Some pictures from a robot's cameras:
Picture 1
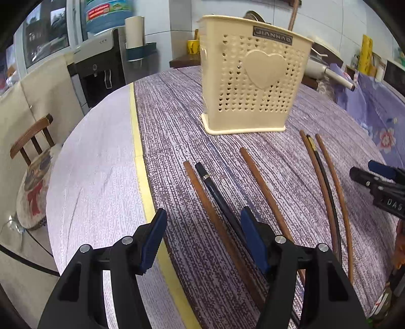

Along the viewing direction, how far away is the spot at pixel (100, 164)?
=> roughly 174 millimeters
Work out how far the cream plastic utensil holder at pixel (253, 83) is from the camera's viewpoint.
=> roughly 157 millimeters
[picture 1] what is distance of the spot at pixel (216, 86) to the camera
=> roughly 156 millimeters
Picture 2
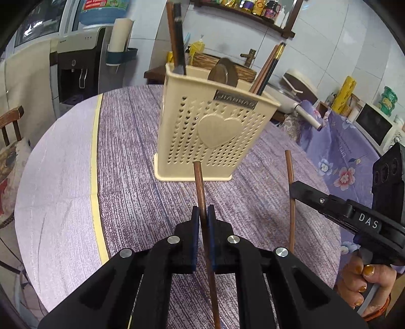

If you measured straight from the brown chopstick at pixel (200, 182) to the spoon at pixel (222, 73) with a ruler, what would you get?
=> roughly 126 millimeters
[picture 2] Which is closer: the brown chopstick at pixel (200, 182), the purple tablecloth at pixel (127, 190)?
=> the brown chopstick
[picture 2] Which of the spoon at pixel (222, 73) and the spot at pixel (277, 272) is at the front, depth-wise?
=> the spot at pixel (277, 272)
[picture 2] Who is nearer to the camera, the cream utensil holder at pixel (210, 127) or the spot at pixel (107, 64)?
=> the cream utensil holder at pixel (210, 127)
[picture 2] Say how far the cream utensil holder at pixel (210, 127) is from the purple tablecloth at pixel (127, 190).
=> roughly 138 millimeters
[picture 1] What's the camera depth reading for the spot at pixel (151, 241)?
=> roughly 76 millimeters
